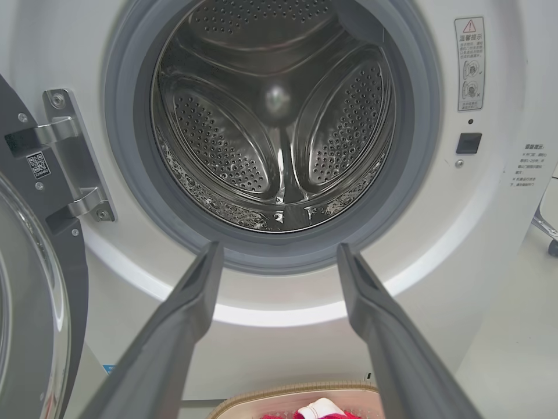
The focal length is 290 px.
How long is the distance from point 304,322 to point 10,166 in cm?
33.7

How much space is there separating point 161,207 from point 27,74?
16.3 cm

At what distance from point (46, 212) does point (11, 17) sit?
6.16 inches

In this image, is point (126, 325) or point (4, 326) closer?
point (4, 326)

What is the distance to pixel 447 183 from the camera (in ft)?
0.947

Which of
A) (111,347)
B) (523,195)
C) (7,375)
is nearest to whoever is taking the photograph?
(7,375)

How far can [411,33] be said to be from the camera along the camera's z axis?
0.720ft

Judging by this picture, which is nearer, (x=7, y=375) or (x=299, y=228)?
(x=7, y=375)

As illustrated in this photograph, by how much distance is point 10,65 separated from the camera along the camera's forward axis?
0.751 ft

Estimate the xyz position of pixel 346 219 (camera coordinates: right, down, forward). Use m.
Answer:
(0.079, 0.013, 0.331)

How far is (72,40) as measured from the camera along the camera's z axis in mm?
229

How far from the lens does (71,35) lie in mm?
227

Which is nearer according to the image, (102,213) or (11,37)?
(11,37)

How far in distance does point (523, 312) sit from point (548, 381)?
17.7 cm

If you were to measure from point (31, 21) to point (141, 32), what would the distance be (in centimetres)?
8.7

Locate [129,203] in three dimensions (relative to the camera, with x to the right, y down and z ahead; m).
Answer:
(-0.161, -0.005, 0.308)

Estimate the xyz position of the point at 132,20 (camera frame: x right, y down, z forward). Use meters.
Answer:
(-0.117, -0.152, 0.222)

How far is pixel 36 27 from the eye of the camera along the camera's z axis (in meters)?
0.220

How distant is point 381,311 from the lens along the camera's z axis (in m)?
0.068

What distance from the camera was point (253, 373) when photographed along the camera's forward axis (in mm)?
428

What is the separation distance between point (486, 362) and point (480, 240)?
0.390 metres

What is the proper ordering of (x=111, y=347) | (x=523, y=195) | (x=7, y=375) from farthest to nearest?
(x=111, y=347), (x=523, y=195), (x=7, y=375)

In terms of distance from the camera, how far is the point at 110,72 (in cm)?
24.1
